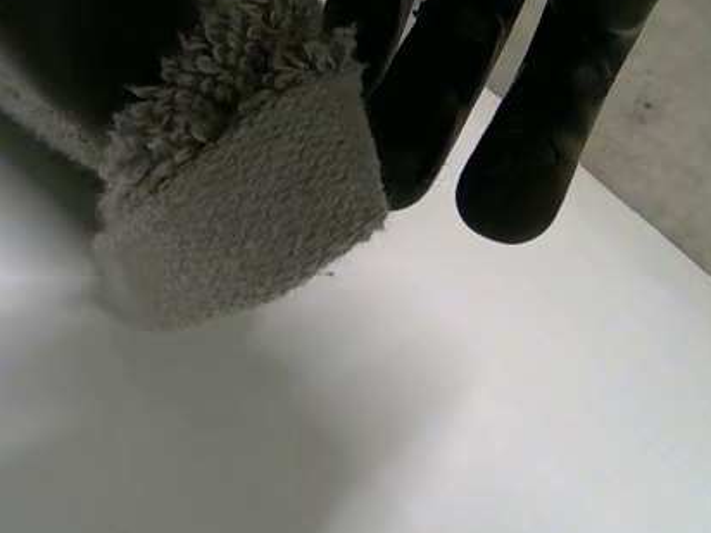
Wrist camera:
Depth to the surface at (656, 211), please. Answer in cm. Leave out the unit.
64.0

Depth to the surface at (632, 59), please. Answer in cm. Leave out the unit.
62.6

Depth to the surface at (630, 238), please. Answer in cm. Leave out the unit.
58.6

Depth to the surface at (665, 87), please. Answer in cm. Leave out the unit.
61.9

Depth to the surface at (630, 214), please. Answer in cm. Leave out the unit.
62.9

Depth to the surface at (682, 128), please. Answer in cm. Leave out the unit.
61.7

